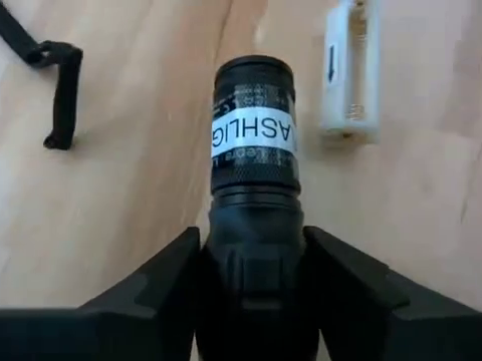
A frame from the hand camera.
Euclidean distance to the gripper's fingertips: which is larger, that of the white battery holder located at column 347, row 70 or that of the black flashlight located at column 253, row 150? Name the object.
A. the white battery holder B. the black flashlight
A. the white battery holder

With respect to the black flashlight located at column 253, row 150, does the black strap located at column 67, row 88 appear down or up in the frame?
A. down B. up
B. up

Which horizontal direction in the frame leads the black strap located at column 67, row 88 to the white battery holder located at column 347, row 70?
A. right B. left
A. right

